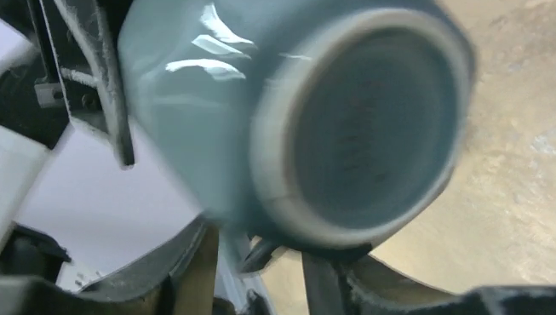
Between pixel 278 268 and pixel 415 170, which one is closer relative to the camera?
pixel 415 170

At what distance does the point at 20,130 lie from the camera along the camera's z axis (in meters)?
0.266

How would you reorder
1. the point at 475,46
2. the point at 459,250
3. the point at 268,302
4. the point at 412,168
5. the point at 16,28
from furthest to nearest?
the point at 268,302 → the point at 475,46 → the point at 459,250 → the point at 16,28 → the point at 412,168

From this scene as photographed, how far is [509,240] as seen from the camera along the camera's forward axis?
39.1 centimetres

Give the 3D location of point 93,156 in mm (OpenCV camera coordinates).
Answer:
(-335, -2, 654)

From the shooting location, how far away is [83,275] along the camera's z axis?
1.397 feet

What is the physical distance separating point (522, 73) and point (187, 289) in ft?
1.702

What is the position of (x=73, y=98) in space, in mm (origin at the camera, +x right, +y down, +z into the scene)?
(-97, -28, 172)

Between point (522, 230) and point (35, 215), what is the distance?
75.8cm

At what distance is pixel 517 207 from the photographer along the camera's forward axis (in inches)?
15.82

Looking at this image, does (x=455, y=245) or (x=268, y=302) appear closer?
(x=455, y=245)

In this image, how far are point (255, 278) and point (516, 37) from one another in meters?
0.564

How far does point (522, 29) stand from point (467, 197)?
241 mm

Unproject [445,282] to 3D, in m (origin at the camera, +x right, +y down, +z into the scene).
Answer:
(0.191, 0.142, 0.422)

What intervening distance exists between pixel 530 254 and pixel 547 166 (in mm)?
97

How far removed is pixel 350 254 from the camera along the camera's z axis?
9.3 cm

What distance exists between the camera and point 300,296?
585mm

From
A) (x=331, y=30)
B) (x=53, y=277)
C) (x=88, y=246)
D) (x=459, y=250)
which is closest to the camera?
(x=331, y=30)

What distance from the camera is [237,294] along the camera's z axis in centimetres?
71.1

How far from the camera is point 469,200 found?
44.6cm

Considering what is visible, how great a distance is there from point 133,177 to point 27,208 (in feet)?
0.641

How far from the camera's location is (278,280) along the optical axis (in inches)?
25.46

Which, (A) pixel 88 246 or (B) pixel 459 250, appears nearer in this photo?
(B) pixel 459 250
